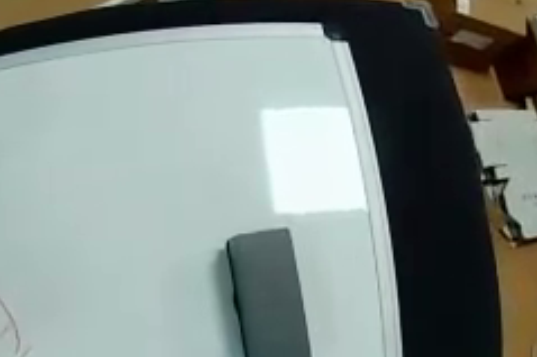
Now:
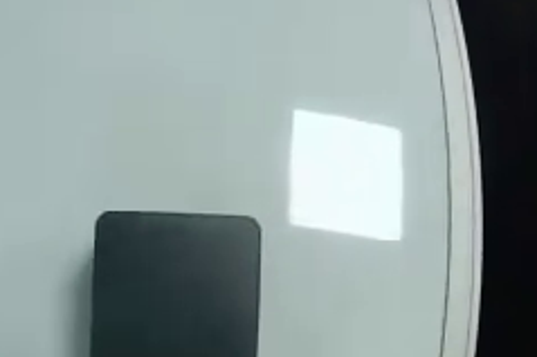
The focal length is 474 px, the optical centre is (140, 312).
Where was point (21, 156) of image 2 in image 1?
[172, 219]
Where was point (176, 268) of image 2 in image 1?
[262, 255]
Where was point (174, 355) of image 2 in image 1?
[268, 286]
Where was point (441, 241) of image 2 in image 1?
[365, 221]
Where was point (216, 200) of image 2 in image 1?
[264, 225]
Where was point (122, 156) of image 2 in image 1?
[219, 213]
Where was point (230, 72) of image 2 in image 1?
[257, 165]
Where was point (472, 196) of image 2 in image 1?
[378, 196]
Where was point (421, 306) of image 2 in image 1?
[361, 252]
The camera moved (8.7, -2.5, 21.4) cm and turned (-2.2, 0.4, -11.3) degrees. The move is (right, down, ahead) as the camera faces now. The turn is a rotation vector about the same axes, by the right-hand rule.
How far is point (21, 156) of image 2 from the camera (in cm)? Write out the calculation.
In image 1: (172, 219)
Lens distortion: too large to triangulate
Depth by eye ≈ 17.3 cm
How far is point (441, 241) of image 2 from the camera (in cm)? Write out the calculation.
In image 1: (365, 221)
Lens distortion: too large to triangulate
Depth by eye ≈ 16.0 cm
